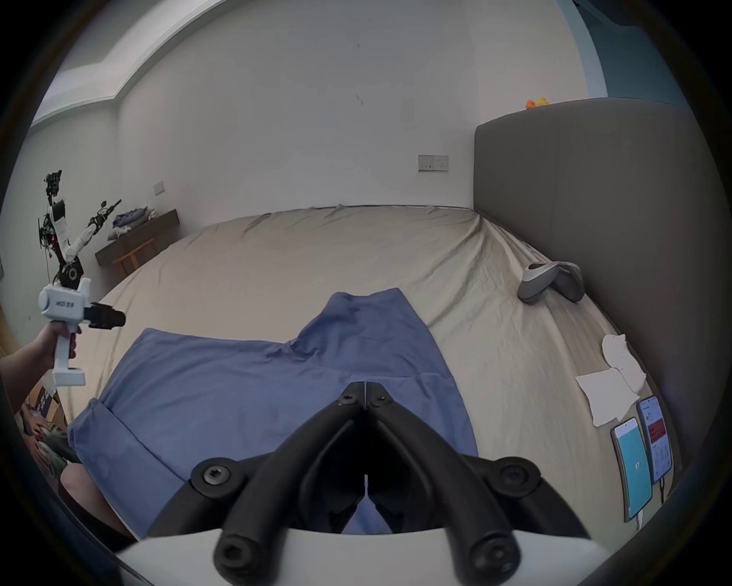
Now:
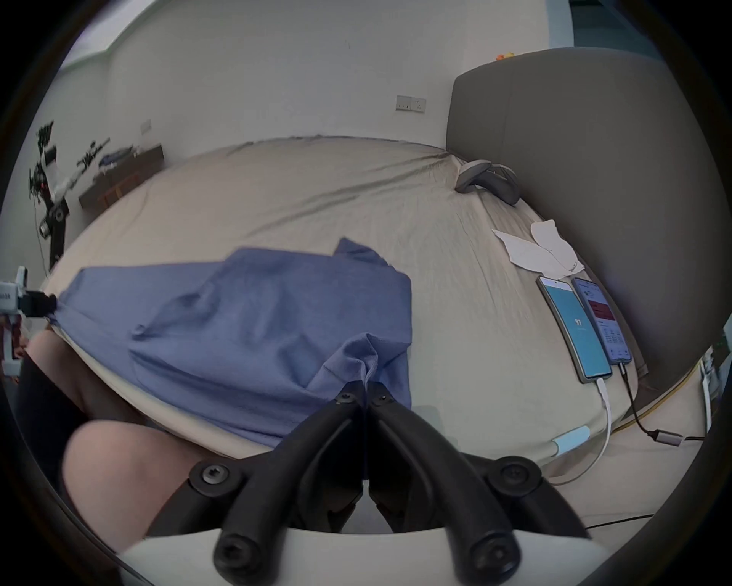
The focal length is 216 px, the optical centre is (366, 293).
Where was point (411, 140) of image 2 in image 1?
[437, 203]
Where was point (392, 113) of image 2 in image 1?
[415, 175]
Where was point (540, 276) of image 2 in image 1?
[614, 426]
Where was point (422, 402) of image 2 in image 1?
out of view
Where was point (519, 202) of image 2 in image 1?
[584, 298]
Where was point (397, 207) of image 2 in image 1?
[478, 368]
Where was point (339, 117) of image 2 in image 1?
[359, 185]
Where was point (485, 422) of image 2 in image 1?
out of view
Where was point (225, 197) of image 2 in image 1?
[249, 330]
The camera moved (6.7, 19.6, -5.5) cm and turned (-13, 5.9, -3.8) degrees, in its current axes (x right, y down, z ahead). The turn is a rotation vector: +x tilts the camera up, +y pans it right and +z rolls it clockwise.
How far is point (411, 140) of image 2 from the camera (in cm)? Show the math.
Same point in image 1: (437, 203)
Lens distortion: too large to triangulate
Depth by eye: about 111.8 cm
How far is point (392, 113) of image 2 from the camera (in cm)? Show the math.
Same point in image 1: (415, 175)
Lens distortion: too large to triangulate
Depth by eye: about 100.3 cm
